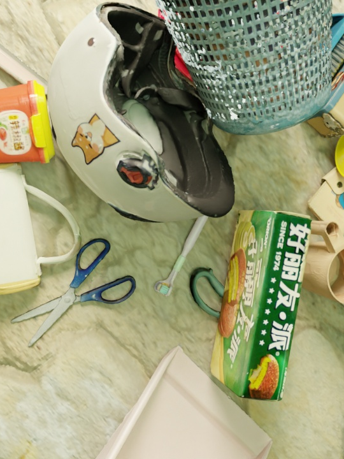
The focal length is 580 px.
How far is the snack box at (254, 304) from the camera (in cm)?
77.8
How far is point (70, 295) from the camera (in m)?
0.768
